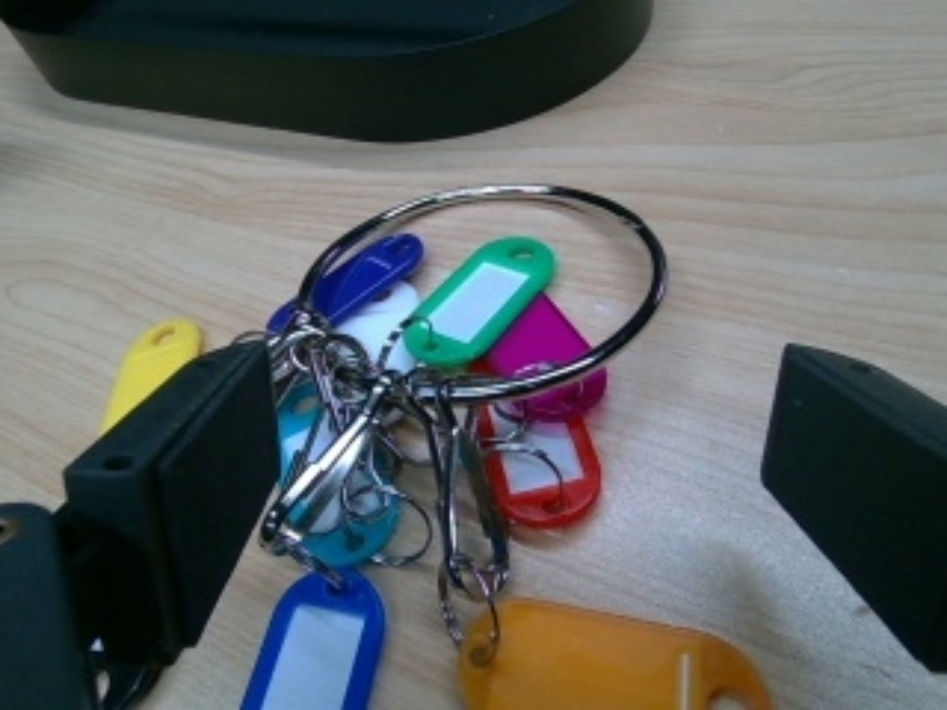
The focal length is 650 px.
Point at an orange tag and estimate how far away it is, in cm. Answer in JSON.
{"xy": [578, 658], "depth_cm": 10.3}
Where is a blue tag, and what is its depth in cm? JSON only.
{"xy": [318, 661], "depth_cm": 11.1}
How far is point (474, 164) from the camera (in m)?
0.197
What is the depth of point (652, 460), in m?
0.127
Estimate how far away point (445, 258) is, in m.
0.173
